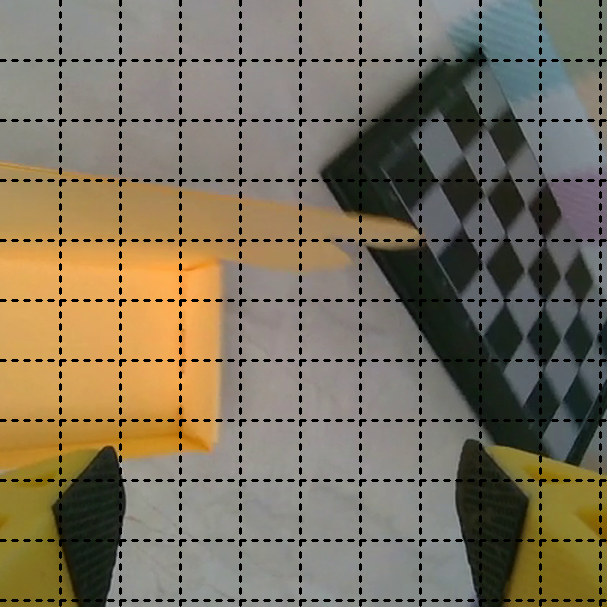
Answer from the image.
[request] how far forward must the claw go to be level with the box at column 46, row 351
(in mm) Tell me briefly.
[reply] Roughly 184 mm.
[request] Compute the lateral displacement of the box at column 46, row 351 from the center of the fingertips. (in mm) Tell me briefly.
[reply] Roughly 130 mm left for the box at column 46, row 351.
